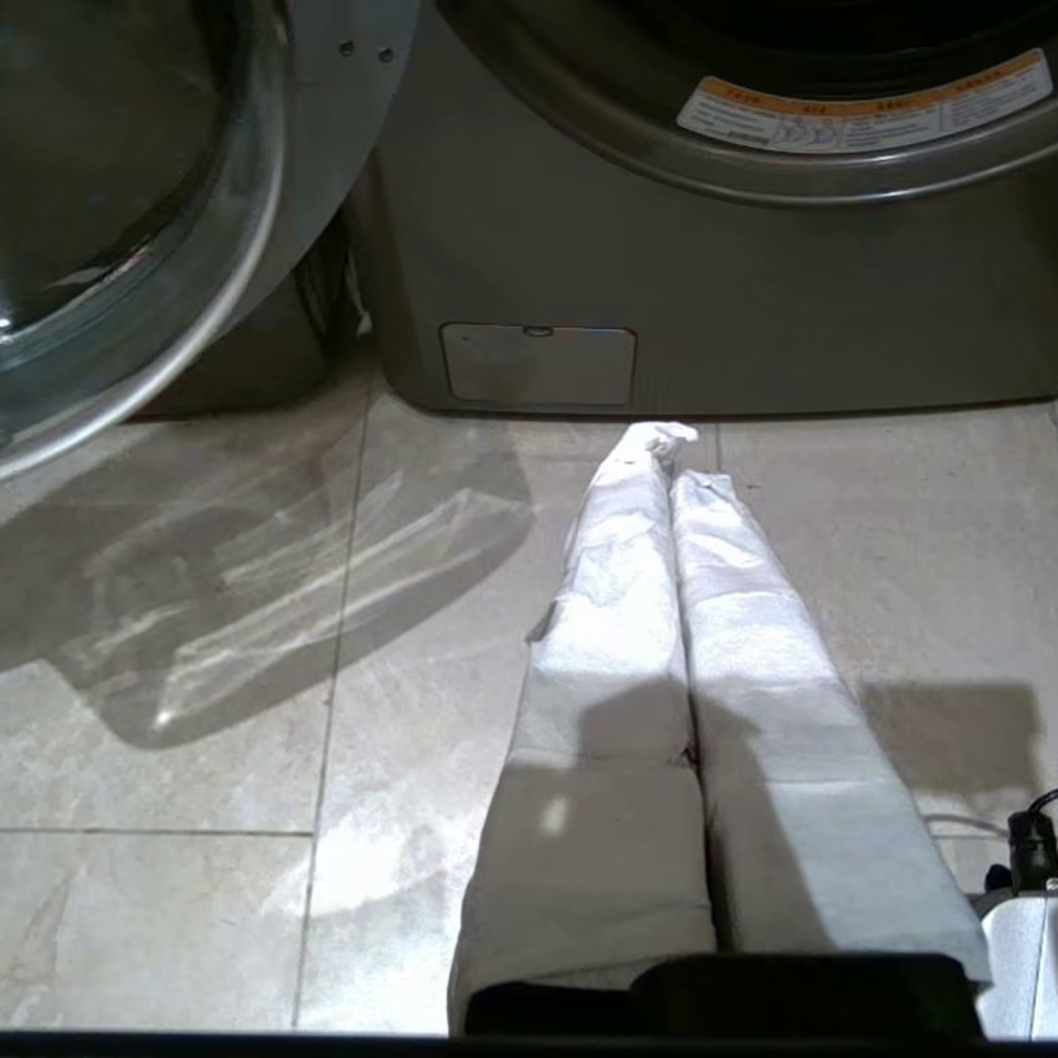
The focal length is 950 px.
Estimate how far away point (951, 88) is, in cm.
61.3
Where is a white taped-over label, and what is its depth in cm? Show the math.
Location: (770, 122)
Endpoints: (678, 123), (1051, 92)
Apparent size = sqrt((1051 - 678)**2 + (123 - 92)**2) = 374 px
Physical size ~ 24.4 cm
Depth = focal length * physical size / apparent size = 950 * 24.4 / 374 = 62.0 cm
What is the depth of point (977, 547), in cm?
85.9
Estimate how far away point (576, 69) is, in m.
0.581
